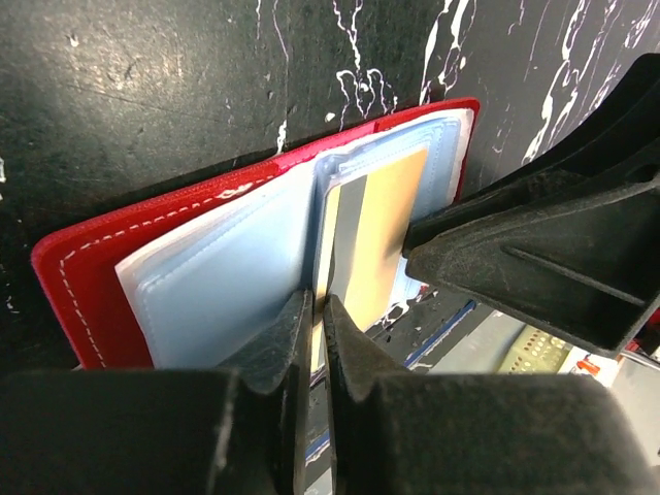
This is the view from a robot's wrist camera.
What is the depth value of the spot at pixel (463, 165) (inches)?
7.3 in
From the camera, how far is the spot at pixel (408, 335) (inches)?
11.1 in
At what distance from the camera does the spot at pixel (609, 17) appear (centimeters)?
25.1 cm
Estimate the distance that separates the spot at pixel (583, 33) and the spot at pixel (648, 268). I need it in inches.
6.6 in
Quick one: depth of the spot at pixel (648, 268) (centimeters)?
13.7 cm
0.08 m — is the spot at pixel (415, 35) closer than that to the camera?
no
